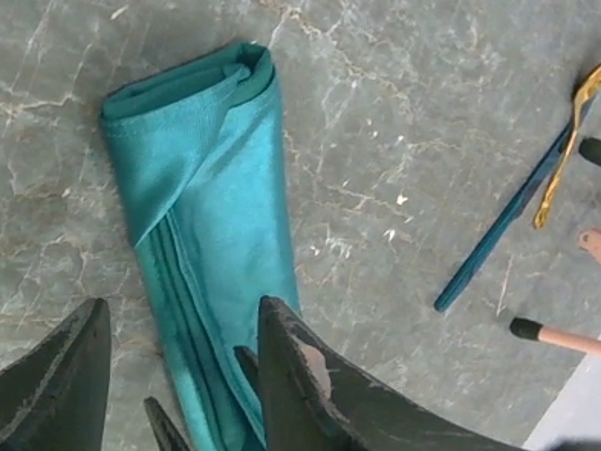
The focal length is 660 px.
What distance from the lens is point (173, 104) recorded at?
0.814ft

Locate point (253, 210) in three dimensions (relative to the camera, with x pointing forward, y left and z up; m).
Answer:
(0.312, 0.023, 0.007)

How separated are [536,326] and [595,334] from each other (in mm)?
299

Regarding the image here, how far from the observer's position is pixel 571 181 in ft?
2.054

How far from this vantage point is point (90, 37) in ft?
0.765

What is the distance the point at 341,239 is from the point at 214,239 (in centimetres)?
11.9

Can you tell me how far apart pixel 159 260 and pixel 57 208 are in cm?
5.9

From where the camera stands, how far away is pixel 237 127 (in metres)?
0.281

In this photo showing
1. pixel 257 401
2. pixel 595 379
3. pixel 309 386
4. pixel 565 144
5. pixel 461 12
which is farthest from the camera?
pixel 595 379

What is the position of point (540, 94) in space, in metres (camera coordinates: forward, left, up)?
(0.512, -0.169, 0.095)

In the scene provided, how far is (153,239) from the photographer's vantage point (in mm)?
287

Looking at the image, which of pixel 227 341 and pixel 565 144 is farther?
pixel 565 144

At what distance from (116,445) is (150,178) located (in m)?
0.159

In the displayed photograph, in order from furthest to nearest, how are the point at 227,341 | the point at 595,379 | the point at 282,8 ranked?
the point at 595,379 > the point at 227,341 > the point at 282,8

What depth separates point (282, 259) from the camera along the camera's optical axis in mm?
342

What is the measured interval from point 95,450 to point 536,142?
1.599 feet

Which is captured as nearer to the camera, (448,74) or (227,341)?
(227,341)

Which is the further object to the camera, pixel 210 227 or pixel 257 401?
pixel 257 401

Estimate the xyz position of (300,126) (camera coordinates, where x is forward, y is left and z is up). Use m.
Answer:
(0.337, 0.002, 0.050)

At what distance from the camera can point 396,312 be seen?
49.8 centimetres

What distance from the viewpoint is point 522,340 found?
0.677 m

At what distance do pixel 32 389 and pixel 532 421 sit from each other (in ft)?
2.931

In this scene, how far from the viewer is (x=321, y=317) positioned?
0.427m
